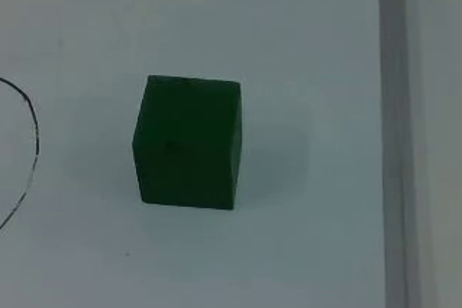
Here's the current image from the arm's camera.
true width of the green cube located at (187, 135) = 0.054 m.
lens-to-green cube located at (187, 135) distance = 0.435 m.
